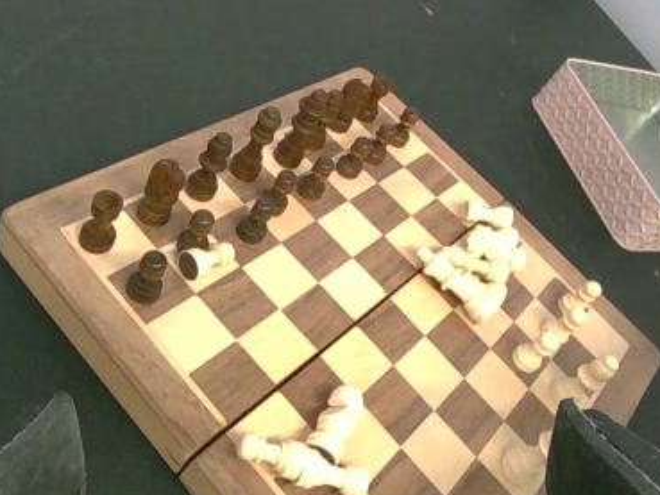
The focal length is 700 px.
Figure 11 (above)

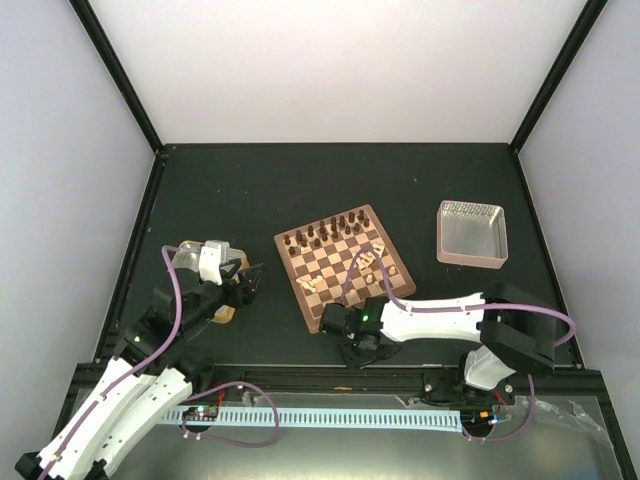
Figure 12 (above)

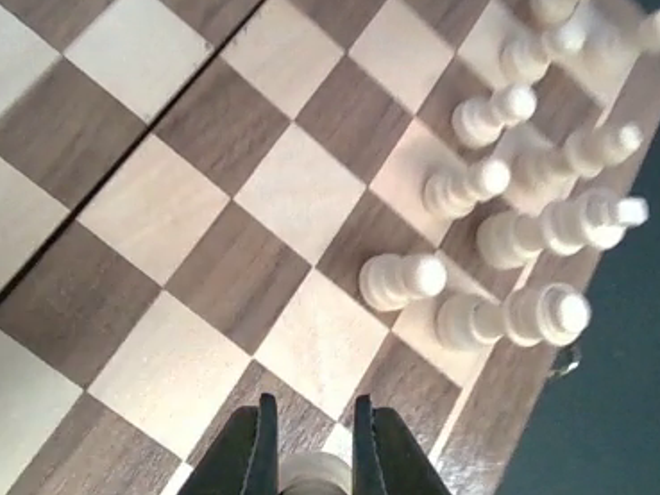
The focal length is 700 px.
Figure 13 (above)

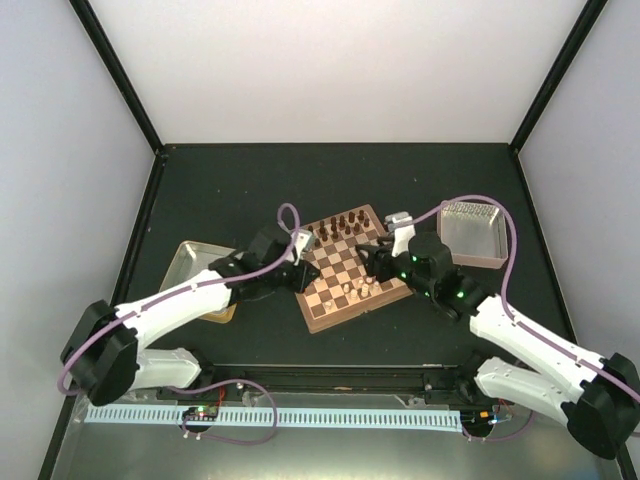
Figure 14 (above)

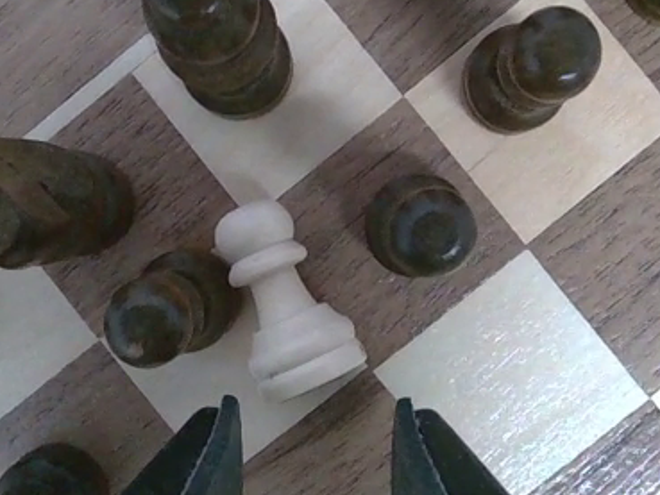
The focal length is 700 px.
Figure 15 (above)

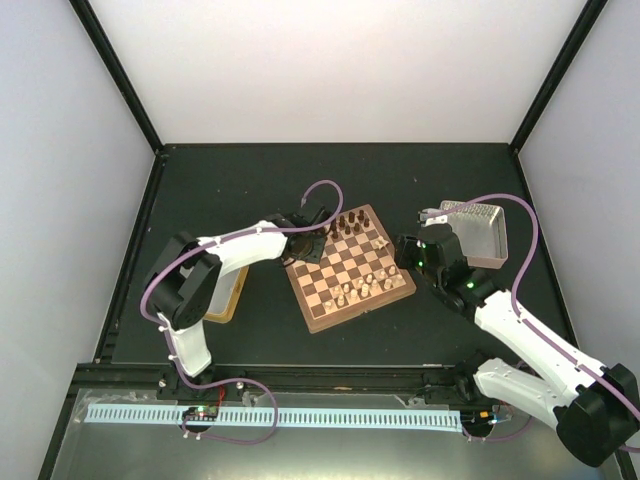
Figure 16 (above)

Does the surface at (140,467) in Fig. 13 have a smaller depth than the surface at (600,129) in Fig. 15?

no

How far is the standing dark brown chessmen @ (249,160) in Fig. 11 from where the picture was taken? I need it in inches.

15 inches

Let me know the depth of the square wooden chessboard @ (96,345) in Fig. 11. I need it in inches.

12 inches

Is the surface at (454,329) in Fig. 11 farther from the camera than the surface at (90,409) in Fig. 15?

yes

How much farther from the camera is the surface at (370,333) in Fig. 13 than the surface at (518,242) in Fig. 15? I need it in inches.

4 inches

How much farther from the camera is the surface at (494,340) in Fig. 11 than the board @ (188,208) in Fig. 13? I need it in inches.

9 inches

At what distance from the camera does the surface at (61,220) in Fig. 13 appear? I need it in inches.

7 inches

